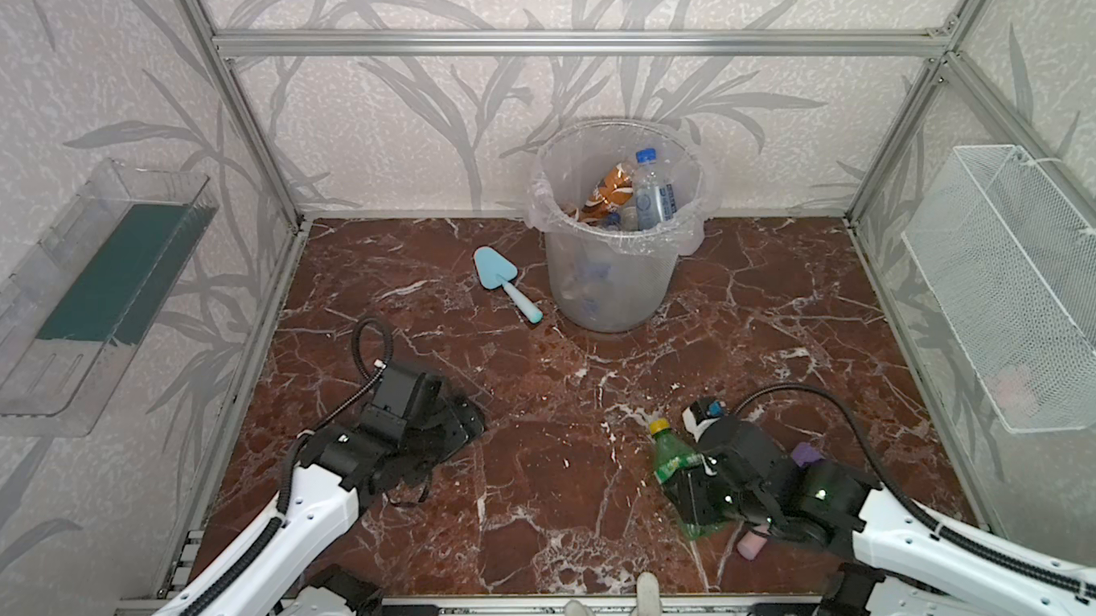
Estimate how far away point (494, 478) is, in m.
0.89
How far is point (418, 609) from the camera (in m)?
0.77
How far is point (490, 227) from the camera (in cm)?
122.4
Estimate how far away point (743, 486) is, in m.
0.63
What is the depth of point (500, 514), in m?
0.85
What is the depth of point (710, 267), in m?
1.16
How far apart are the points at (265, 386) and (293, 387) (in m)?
0.05
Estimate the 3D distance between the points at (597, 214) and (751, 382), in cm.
38.9
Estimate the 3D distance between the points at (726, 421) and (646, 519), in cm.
28.0
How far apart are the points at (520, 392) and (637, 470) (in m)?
0.23
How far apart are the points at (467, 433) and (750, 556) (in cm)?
41.9
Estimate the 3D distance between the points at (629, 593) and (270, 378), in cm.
66.3
